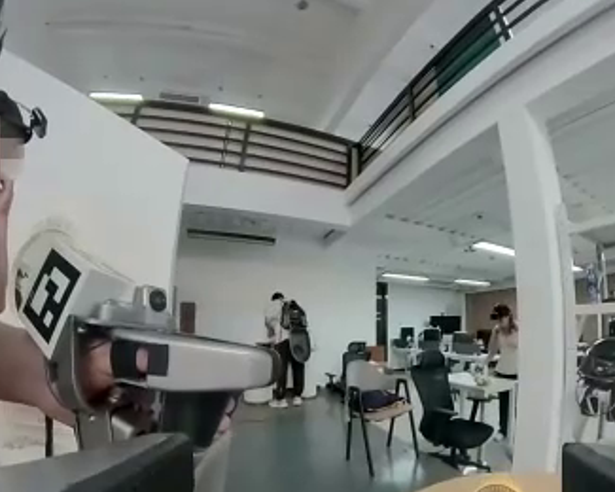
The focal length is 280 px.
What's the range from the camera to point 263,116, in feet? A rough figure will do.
13 ft
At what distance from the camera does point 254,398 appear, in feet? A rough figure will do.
12 ft
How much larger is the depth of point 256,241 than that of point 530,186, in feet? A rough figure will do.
9 ft
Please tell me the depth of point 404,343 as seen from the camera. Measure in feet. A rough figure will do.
13 ft
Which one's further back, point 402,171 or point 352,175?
Point 352,175
